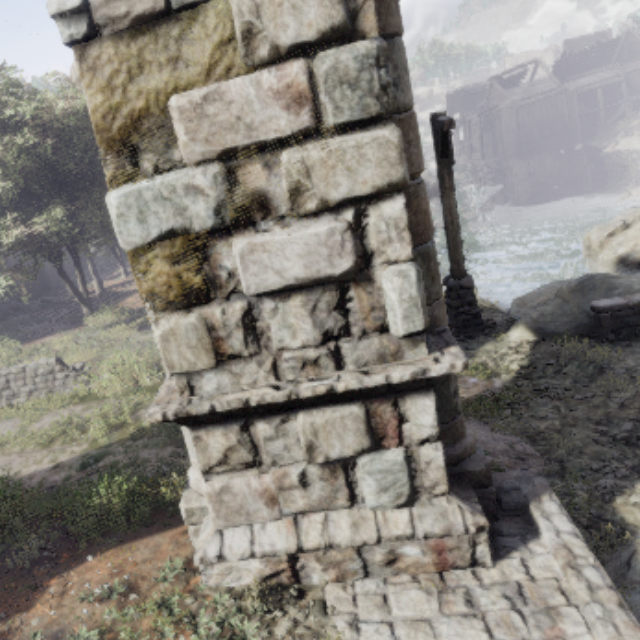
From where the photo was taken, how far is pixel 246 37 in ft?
15.5

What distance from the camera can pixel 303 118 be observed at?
16.4 feet

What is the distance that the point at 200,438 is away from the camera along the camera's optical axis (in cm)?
603

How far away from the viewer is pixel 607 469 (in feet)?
27.6

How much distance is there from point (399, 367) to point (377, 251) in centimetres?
110

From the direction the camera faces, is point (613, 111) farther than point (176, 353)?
Yes

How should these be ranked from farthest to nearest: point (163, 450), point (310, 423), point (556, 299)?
point (556, 299), point (163, 450), point (310, 423)

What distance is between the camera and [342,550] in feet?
20.5

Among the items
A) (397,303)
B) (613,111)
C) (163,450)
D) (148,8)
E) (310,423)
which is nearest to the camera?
(148,8)

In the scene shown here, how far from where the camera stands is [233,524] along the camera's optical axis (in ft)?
20.8

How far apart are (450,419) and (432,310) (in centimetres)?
127

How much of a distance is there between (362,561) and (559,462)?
3701mm

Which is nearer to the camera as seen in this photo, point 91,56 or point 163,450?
point 91,56

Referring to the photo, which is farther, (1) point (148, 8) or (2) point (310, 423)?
(2) point (310, 423)

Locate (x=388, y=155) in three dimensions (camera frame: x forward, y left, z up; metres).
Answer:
(5.12, -0.53, 1.37)

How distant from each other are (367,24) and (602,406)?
23.9ft

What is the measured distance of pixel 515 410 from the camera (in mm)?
10173

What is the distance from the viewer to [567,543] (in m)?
6.36

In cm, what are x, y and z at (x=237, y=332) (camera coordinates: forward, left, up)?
(566, 83, -12)

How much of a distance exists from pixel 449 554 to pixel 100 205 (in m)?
16.4

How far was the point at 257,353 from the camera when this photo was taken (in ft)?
18.8

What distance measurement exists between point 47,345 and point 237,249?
50.2 ft

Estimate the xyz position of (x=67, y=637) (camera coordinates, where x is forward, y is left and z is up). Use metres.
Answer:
(5.71, 2.62, -3.28)
